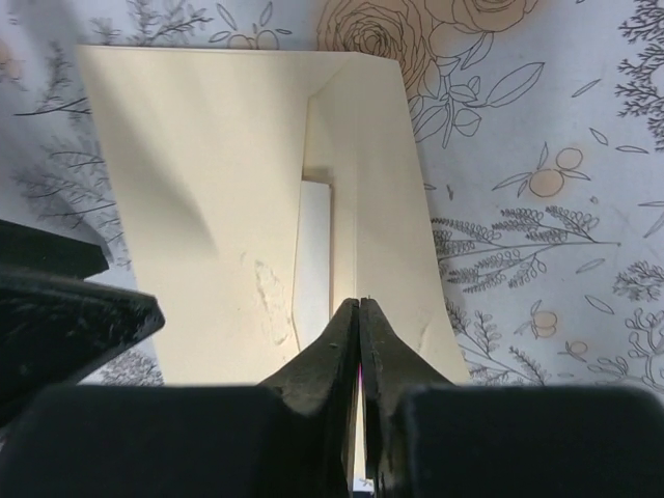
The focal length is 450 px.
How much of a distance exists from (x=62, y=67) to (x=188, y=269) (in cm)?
9.6

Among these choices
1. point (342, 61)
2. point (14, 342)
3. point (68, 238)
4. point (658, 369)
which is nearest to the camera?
point (14, 342)

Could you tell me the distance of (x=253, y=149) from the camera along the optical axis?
7.05 inches

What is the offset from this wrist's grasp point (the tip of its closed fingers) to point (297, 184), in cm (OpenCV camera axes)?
(-2.3, -4.6, 3.2)

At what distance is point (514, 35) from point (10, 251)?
21.5cm

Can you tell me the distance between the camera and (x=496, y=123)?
151 mm

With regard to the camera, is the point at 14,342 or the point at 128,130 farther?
the point at 128,130

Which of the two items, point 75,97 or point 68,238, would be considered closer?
point 75,97

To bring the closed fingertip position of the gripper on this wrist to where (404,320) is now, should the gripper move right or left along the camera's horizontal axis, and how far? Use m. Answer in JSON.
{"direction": "right", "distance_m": 0.022}

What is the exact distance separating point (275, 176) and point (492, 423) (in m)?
0.160

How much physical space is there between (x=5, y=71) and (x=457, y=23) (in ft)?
0.596

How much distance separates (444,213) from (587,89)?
0.206 ft

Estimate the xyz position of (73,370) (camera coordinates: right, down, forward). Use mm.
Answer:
(-80, 38, 144)

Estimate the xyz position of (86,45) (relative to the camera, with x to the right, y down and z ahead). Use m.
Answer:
(-0.094, -0.078, 0.178)

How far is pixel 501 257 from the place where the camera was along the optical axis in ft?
0.569

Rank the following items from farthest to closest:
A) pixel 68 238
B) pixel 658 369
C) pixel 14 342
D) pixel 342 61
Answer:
pixel 68 238 → pixel 658 369 → pixel 342 61 → pixel 14 342

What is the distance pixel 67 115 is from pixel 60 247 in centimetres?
5.8

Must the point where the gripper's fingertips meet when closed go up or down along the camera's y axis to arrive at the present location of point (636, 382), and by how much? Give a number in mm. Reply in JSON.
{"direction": "down", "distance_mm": 38}

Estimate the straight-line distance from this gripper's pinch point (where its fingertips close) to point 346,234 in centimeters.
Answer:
4.4

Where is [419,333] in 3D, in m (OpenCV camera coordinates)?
(0.039, 0.037, 0.195)

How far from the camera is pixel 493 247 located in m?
0.172

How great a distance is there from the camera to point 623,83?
0.135m

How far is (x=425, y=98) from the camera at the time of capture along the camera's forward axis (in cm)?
15.4

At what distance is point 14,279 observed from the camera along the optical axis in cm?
12.8

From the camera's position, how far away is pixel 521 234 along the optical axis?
0.548 ft

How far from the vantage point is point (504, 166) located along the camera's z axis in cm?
15.7

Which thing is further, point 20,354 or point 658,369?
point 658,369
